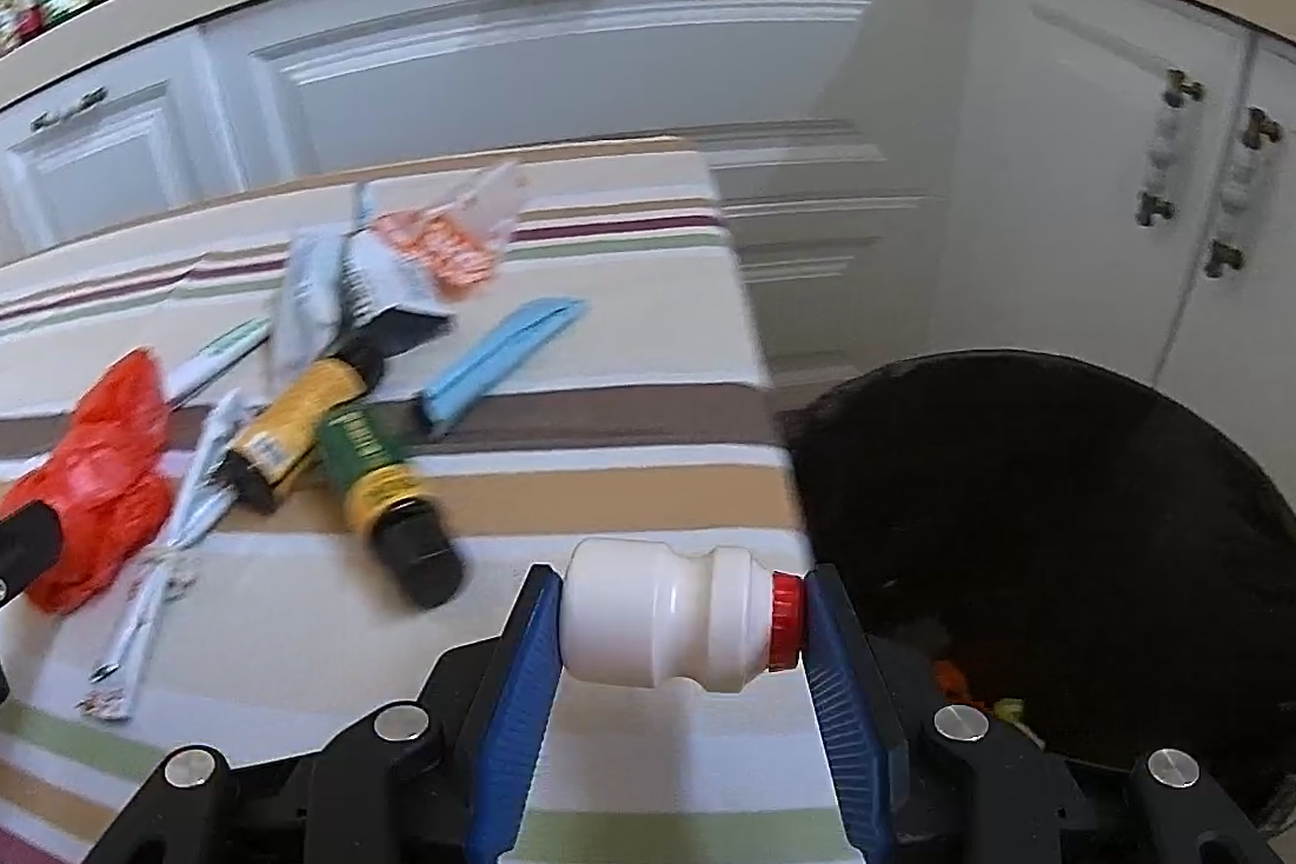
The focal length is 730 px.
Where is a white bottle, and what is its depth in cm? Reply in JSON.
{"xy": [672, 616], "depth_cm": 11.0}
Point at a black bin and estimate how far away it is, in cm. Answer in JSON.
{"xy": [1155, 496], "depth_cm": 32.8}
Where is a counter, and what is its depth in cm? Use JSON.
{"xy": [566, 861], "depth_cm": 12.3}
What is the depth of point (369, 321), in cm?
24.4
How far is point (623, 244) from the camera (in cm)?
31.5
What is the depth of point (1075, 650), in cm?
36.0
